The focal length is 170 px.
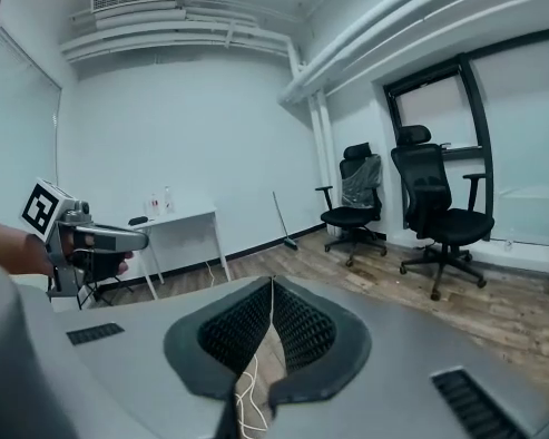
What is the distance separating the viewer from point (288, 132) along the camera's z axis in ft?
7.391

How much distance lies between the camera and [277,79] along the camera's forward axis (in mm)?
2042

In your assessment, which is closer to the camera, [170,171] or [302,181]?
[170,171]

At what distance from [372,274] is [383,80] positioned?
2.035 m

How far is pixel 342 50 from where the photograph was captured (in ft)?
3.515

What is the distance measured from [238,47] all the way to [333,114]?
69.65 inches

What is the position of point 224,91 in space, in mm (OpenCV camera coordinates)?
(-663, -1646, 1761)

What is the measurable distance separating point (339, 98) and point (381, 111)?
646 millimetres

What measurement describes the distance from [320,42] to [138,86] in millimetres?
2418

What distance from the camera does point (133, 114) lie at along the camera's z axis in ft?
4.472

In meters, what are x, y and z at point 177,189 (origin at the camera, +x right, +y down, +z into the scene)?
(-1.119, -0.316, 1.757)

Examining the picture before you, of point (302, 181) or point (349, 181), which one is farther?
point (302, 181)

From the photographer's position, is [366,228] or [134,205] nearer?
[134,205]

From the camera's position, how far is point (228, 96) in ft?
5.898

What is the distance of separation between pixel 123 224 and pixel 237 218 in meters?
1.391

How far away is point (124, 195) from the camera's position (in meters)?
1.508

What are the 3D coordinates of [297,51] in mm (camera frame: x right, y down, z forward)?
(365, -2469, 1759)

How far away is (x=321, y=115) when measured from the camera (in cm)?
188.8

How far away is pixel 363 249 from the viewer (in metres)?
1.828

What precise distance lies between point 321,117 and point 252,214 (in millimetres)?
1587

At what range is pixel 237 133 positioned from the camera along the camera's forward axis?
6.353 feet
